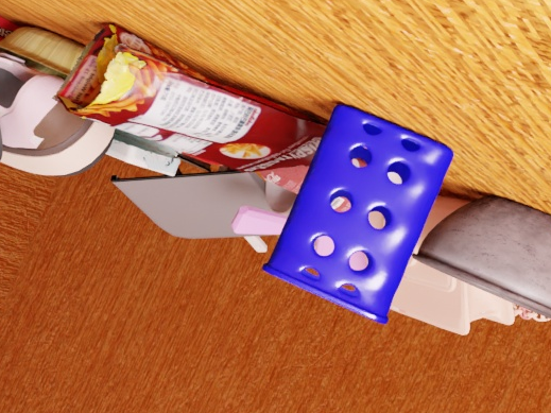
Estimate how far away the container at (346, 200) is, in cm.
62.2
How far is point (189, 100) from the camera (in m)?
0.711
